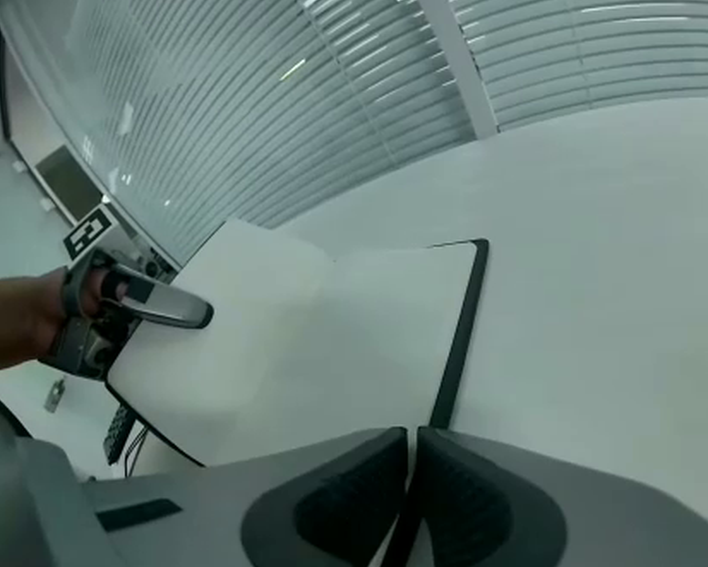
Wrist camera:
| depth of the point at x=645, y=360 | 3 inches. |
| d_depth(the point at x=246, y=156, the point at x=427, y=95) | 9 inches. |
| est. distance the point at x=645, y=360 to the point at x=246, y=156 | 29 inches. |
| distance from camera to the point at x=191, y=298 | 8 inches. |
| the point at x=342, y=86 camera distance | 16 inches. |
